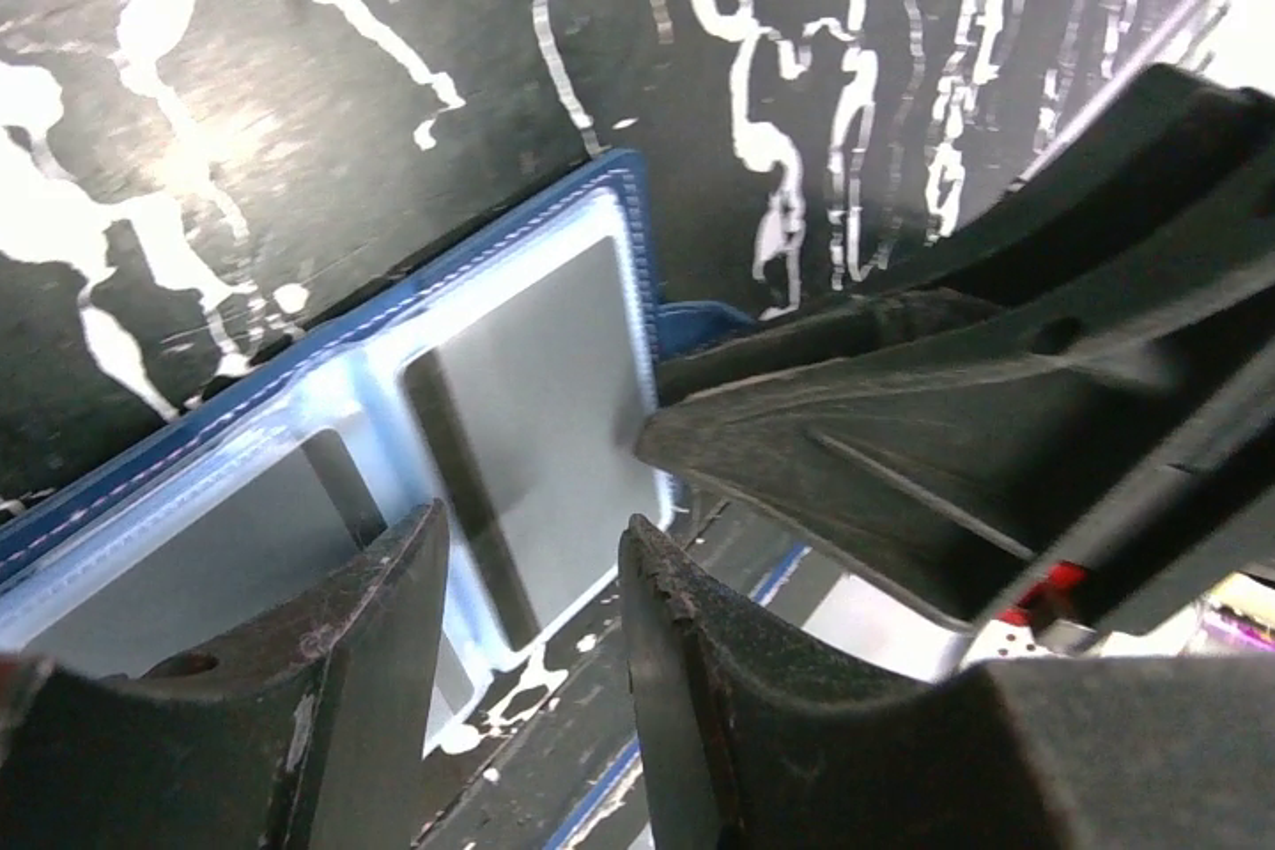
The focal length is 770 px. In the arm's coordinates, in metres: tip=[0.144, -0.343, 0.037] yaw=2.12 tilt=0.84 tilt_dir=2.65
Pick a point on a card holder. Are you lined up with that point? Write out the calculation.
Card holder: at (466, 397)
Going straight down, the gripper lands at: (478, 494)
Offset right in the picture ≈ -0.001 m
Offset up in the picture ≈ 0.023 m
Picture right, in the arm's axes = (cos(yaw), sin(yaw)) = (cos(2.12), sin(2.12)) = (-0.522, 0.853)
Picture up, in the arm's axes = (-sin(yaw), cos(yaw)) = (-0.853, -0.522)
Move = offset right × picture right + offset up × picture up = -0.001 × (-0.522, 0.853) + 0.023 × (-0.853, -0.522) = (-0.019, -0.013) m
Goal = tip + move = (0.144, -0.343) + (-0.019, -0.013) = (0.125, -0.356) m
Distance to move = √((-0.019)² + (-0.013)²) = 0.023 m
Lined up (within 0.02 m)? 0.023 ≥ 0.02, so no
